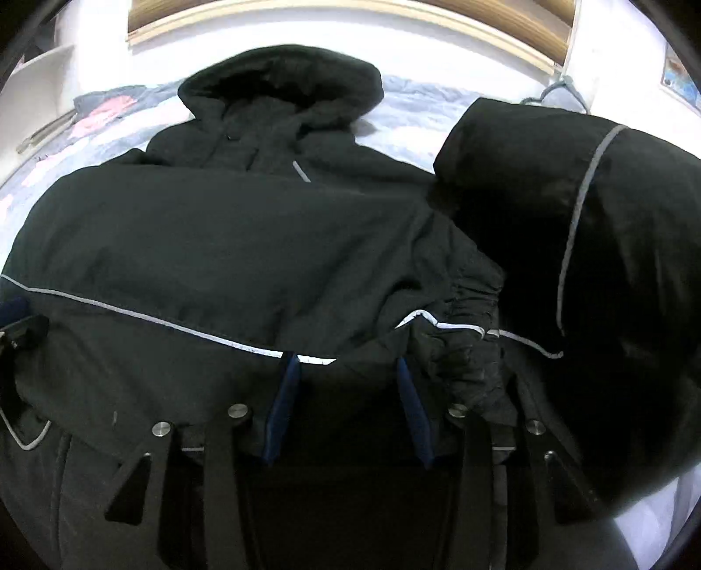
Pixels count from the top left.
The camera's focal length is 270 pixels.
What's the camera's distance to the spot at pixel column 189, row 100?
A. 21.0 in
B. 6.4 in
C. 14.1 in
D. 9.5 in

D

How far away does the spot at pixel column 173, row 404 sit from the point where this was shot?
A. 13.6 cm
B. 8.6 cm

B

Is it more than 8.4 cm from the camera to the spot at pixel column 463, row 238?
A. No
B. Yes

B

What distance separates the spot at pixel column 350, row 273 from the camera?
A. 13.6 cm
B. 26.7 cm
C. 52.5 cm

A

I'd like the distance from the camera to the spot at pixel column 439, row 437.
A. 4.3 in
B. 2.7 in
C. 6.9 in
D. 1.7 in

B

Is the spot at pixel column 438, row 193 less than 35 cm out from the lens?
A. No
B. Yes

B

